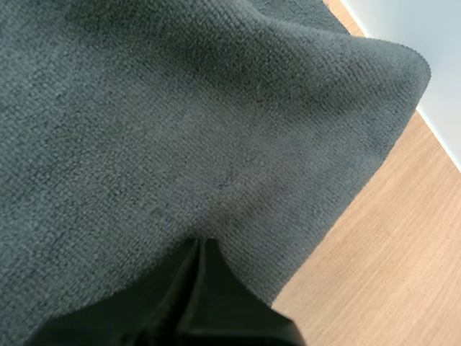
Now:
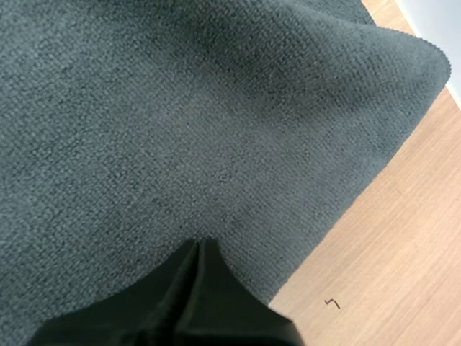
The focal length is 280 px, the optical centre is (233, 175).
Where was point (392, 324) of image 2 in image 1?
out of view
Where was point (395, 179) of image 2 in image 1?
[421, 215]
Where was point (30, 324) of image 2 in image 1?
out of view
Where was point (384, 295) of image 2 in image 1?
out of view
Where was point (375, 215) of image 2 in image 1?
[401, 256]
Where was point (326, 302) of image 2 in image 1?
out of view
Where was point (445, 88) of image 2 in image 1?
out of view
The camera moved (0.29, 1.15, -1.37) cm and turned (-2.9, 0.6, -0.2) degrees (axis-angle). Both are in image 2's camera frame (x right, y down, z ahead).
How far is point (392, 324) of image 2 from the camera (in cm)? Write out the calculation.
Same point in image 1: out of view, so can't triangulate
Estimated depth ~ 14.8 cm
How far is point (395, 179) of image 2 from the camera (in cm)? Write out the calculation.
Same point in image 1: (421, 215)
Lens distortion: small
Corrected for the turn = (421, 215) rotated by (2.9, -0.6, 0.2) degrees = (416, 201)
Disparity in y = 201 - 179 = 22 px
Pixels from centre = 201 - 175 = 26 px
Depth = (focal length * move down - pixels from centre * move ahead) / disparity = (280 * 1.15 - 26 * (-1.37)) / 22 = (322 - (-35.62)) / 22 = 357.62 / 22 = 16.3 cm
